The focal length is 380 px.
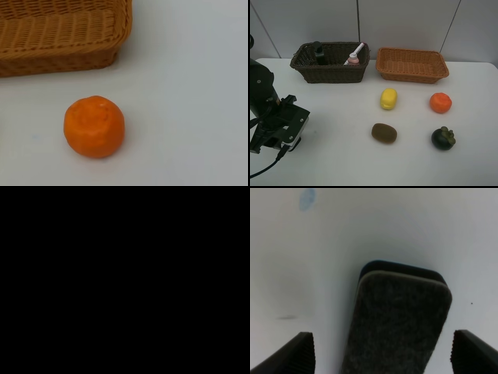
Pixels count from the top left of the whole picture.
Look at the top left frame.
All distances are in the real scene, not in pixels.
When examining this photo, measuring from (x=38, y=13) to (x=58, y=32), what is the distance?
6.6cm

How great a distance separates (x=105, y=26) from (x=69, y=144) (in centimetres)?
25.2

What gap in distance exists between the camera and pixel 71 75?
54.4 centimetres

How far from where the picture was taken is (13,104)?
0.521 metres

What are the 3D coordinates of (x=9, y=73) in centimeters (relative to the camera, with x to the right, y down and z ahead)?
(-16.7, -2.8, 55.0)

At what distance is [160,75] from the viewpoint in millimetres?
520

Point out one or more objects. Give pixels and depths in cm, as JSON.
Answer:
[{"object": "orange-tan basket", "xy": [29, 62], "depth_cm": 51.9}]

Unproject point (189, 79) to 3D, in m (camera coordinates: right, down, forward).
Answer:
(0.087, -0.018, 0.508)

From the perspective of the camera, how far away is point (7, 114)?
1.670ft

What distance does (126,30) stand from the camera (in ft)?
1.625

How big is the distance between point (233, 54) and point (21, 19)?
365mm

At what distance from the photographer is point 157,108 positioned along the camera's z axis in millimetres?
482

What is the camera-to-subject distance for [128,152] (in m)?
0.444

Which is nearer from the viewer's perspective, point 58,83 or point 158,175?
point 158,175

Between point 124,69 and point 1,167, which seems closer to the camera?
point 1,167

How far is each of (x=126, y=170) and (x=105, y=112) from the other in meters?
0.070

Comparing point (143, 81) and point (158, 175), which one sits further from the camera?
point (143, 81)

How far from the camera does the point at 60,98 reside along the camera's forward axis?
0.515m
